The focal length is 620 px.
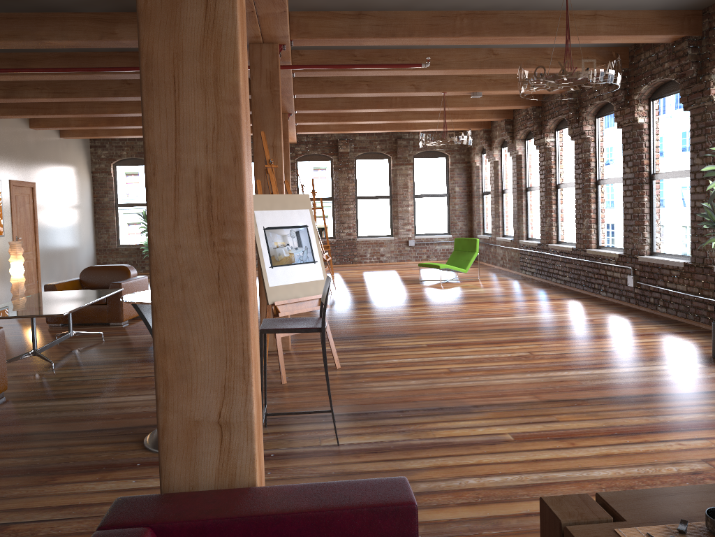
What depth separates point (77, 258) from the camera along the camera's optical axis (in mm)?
13791

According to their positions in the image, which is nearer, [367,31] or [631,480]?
[631,480]

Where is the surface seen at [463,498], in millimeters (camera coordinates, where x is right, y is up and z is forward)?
(510, -1244, 2984)

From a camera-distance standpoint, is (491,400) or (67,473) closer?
(67,473)

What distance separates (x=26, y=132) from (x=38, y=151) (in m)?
0.59

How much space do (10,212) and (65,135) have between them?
2.92 metres

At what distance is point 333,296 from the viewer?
10.2 metres

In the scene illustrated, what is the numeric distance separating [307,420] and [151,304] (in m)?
2.56

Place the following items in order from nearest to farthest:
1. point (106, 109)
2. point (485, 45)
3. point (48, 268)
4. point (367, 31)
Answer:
point (367, 31) → point (485, 45) → point (106, 109) → point (48, 268)

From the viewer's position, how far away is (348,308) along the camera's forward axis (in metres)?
8.84

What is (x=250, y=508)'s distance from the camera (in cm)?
170

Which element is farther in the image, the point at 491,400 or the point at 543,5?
the point at 543,5

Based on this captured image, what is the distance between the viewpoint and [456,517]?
2.80 meters

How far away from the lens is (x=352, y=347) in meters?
6.35

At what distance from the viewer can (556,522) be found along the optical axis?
1689 mm

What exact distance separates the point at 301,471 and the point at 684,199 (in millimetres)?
5979

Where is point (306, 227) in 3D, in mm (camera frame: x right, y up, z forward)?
(-460, 111, 5621)

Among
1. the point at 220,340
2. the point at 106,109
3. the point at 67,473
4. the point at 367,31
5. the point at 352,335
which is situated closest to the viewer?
the point at 220,340

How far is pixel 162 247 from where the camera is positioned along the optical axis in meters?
1.83

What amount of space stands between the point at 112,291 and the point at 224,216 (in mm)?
5857

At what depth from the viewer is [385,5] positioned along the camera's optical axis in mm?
6068

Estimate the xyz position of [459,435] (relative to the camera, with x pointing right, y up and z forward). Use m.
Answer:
(0.63, -1.20, 3.81)

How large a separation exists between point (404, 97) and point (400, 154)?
15.7ft
